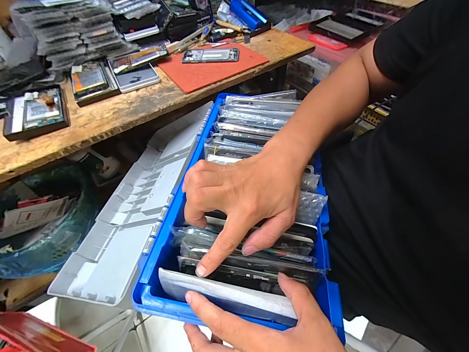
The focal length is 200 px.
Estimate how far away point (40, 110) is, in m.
0.422
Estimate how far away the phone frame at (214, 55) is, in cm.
56.8
